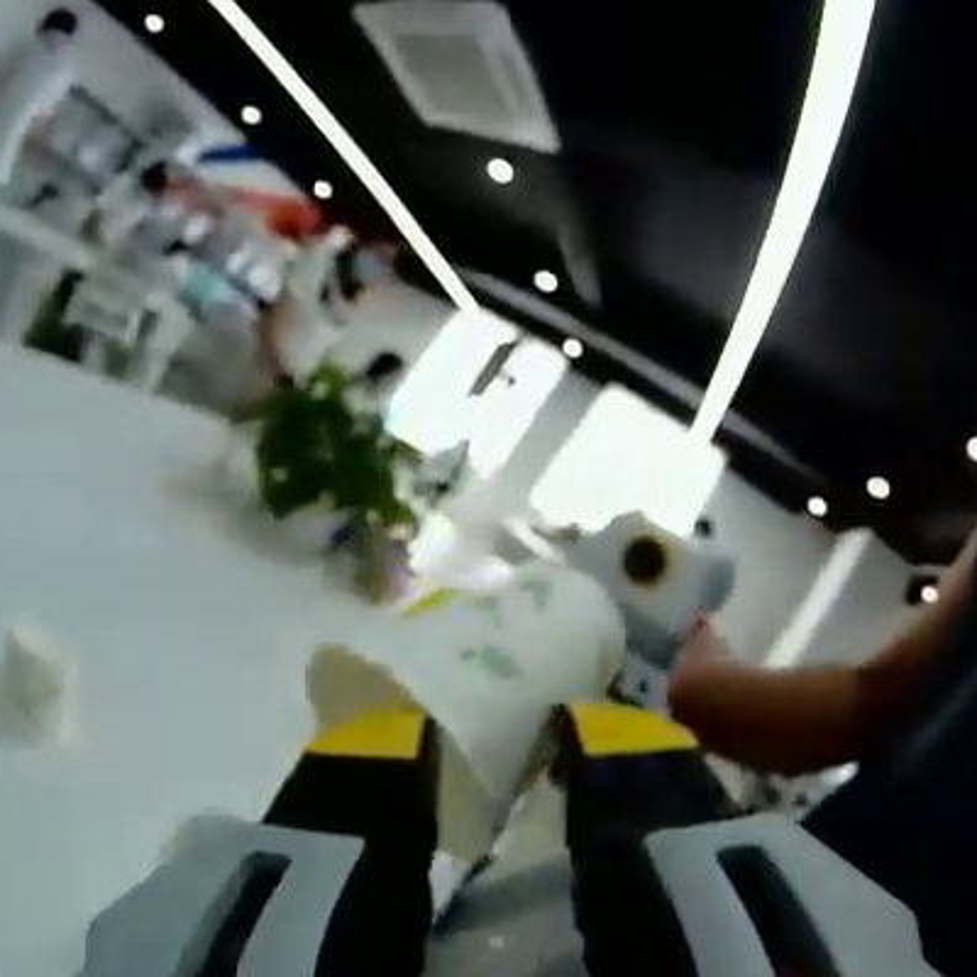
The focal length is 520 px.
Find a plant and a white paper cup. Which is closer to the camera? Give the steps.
Plant: at (330, 455), depth ~ 82.6 cm
White paper cup: at (489, 663), depth ~ 12.1 cm
Comparison: 12.1 < 82.6
Closer to the camera: white paper cup
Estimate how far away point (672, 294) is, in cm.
351.1
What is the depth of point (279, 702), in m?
0.503
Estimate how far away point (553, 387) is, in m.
5.754
